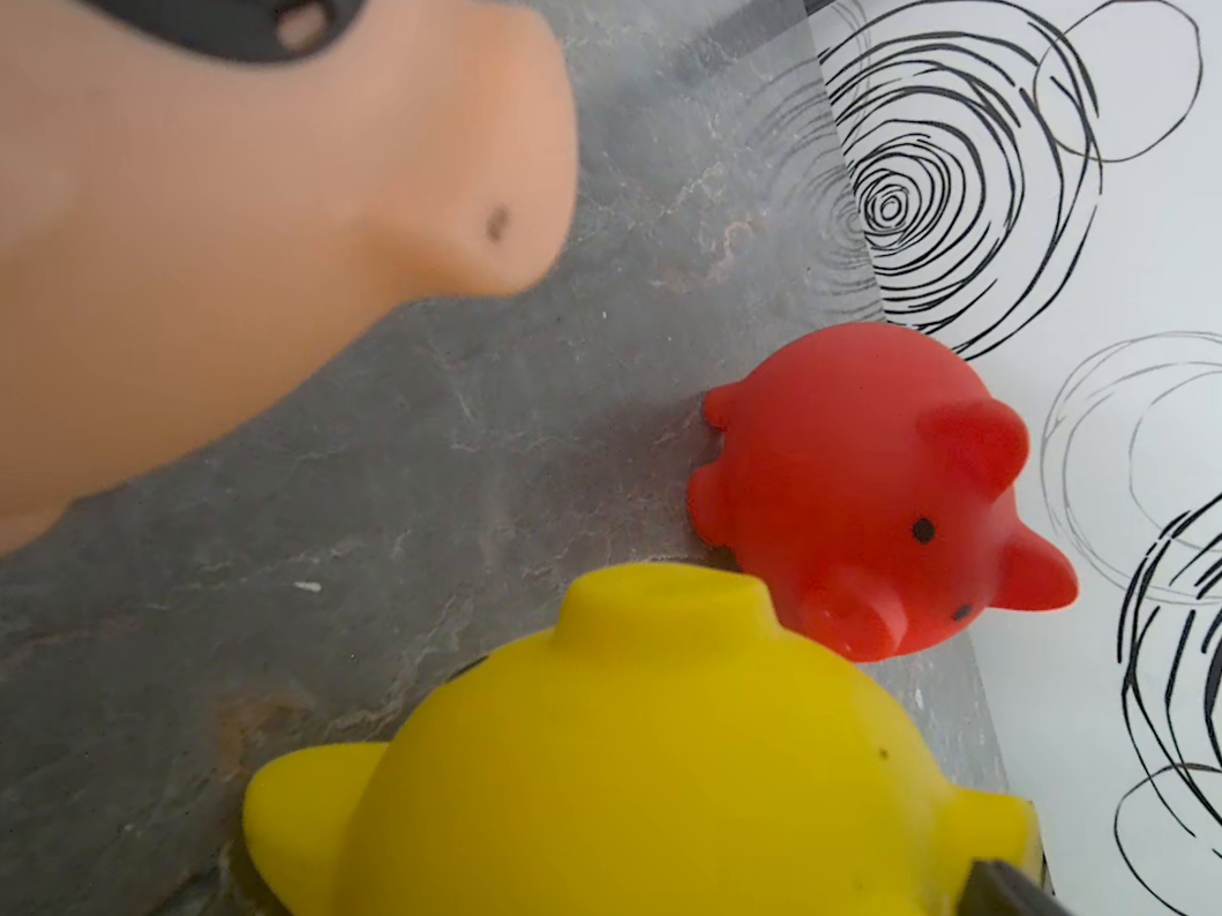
Find the distance between the yellow piggy bank @ column 624, row 890 and the red piggy bank @ column 855, row 490. Report lengths in cm. Tell me briefly. 18.0 centimetres or so.
the depth at the red piggy bank @ column 855, row 490 (cm)? Tell me briefly. The camera is 24.2 centimetres from the red piggy bank @ column 855, row 490.
How much is the width of the red piggy bank @ column 855, row 490 (cm)? Tell me briefly. It's about 10.6 centimetres across.
